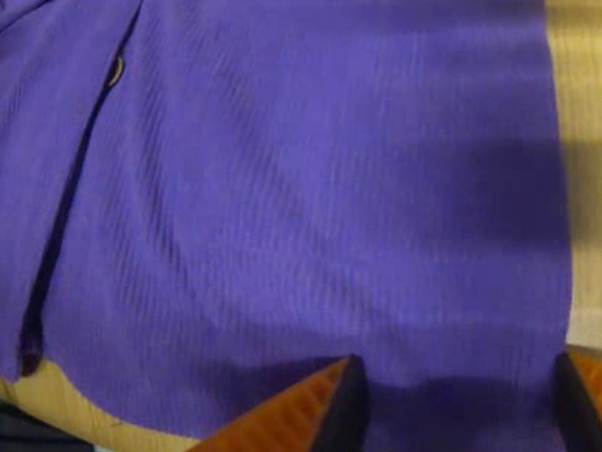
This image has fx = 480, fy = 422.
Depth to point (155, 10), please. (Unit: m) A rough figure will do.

0.20 m

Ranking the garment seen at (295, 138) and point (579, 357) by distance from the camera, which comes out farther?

the garment seen at (295, 138)

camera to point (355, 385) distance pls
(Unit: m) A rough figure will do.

0.13 m

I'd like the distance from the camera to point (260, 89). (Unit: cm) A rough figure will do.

17 cm

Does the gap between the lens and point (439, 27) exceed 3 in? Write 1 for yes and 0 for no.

1

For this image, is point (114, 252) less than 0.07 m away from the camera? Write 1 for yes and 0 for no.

0

